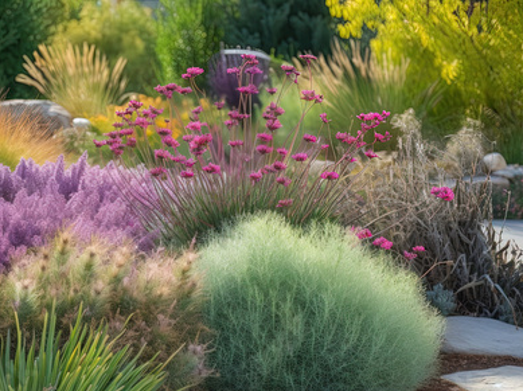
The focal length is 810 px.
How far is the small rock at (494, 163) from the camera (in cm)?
1115.6
